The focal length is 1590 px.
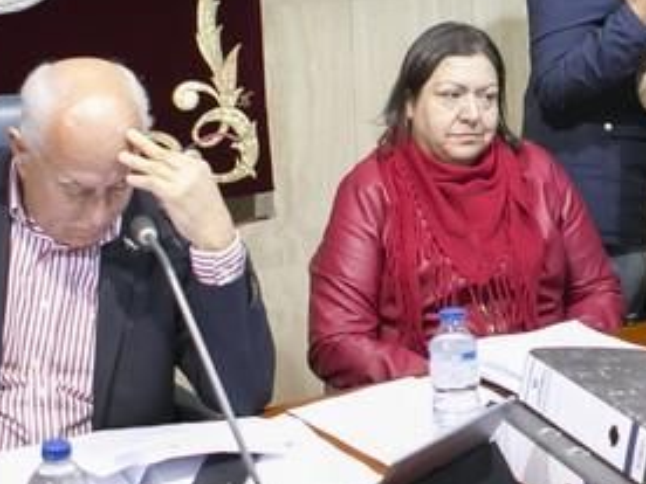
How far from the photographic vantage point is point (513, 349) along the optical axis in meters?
2.18

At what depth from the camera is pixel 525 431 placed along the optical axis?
5.96 feet

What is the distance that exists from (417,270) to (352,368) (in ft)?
0.63

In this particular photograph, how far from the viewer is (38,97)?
6.42ft

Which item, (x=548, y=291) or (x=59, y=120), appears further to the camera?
(x=548, y=291)

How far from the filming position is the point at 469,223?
8.18 ft

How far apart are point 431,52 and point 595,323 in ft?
1.64

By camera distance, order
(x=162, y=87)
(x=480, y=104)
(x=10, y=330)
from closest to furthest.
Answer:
(x=10, y=330) < (x=480, y=104) < (x=162, y=87)

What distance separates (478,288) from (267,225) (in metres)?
0.98

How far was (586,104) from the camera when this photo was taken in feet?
9.27

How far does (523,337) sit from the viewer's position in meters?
2.24

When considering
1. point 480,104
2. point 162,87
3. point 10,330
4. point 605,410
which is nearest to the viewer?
point 605,410

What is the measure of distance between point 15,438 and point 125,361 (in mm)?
172

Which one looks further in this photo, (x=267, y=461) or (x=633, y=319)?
(x=633, y=319)

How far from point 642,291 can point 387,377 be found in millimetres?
672

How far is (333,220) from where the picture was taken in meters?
2.50

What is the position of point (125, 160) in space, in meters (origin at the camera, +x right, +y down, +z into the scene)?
(-0.24, -0.10, 1.92)

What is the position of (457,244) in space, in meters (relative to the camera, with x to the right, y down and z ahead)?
(0.21, 0.00, 2.48)

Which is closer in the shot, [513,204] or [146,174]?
[146,174]

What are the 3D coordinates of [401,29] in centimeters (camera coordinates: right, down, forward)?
(17, -47, 346)

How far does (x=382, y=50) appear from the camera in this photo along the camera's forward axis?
11.3 ft

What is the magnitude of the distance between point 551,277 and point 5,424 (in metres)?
0.93

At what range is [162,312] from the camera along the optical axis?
2089 millimetres
